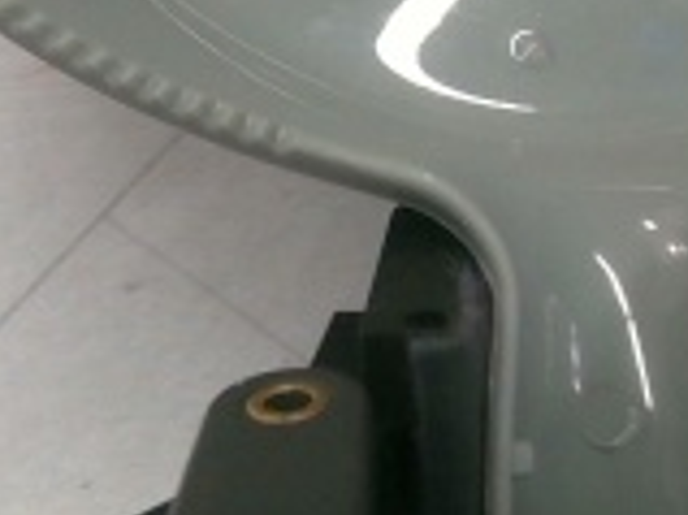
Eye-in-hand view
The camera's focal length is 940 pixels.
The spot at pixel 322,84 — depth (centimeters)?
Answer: About 11.5 cm from the camera.
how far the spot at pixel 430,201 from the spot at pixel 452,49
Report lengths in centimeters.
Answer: roughly 3.3 cm
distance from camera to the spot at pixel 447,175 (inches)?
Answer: Maybe 3.8 in.
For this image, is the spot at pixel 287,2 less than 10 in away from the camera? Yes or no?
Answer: yes
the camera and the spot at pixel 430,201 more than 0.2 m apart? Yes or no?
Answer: no
